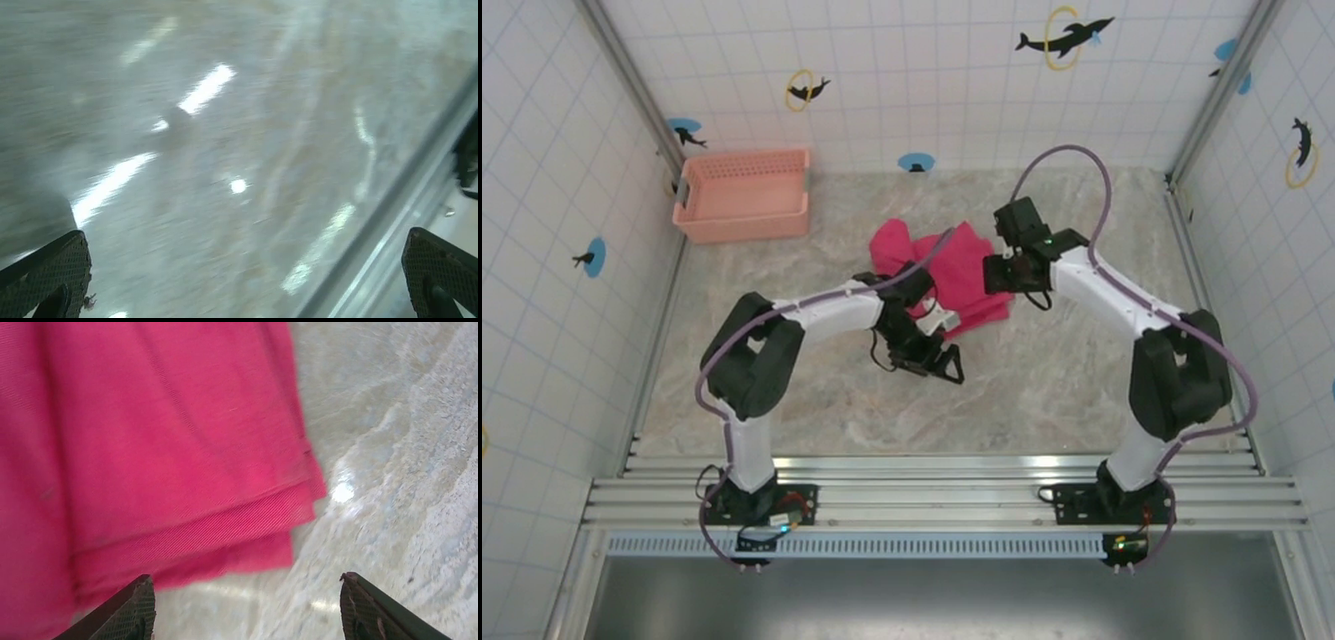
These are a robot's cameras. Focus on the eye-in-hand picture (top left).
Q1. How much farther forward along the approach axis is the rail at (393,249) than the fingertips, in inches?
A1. Around 4.6 inches.

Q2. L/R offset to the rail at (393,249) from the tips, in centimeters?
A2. Right 11.5 centimeters.

